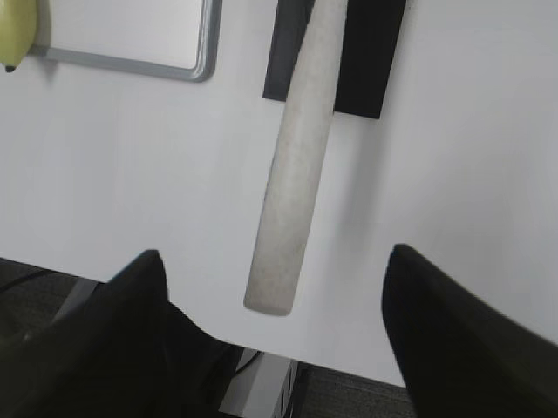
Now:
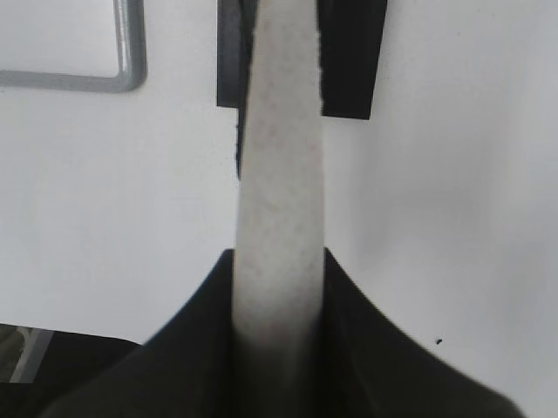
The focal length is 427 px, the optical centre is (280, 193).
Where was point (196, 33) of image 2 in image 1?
[255, 42]
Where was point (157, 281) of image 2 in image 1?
[194, 241]
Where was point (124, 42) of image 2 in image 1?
[202, 43]
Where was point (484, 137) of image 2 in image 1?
[469, 140]
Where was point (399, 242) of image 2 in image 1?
[398, 224]
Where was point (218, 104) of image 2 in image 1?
[264, 96]
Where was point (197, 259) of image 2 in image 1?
[230, 225]
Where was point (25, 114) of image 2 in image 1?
[116, 92]
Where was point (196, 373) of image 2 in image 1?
on the gripper
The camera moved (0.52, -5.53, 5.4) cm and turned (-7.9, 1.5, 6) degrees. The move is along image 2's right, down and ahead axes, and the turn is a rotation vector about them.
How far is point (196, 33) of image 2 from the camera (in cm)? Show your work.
Match in image 1: (255, 42)
Lens distortion: small
Without the rotation = (255, 42) rotated by (7.9, -1.5, -6) degrees = (222, -24)
Parallax in y = -24 - 33 = -57 px
Pixels from centre = -24 - 193 = -217 px
Depth = (focal length · move down - pixels from centre · move ahead) / parallax = (427 · (-5.53) - (-217) · 5.4) / (-57) = (-2361.31 - (-1171.8)) / (-57) = -1189.51 / (-57) = 20.9 cm
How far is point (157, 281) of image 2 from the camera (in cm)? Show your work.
Match in image 1: (194, 241)
Lens distortion: small
Without the rotation = (194, 241) rotated by (7.9, -1.5, -6) degrees = (185, 191)
Parallax in y = 191 - 281 = -90 px
Pixels from centre = 191 - 193 = -2 px
Depth = (focal length · move down - pixels from centre · move ahead) / parallax = (427 · (-5.53) - (-2) · 5.4) / (-90) = (-2361.31 - (-10.8)) / (-90) = -2350.51 / (-90) = 26.1 cm
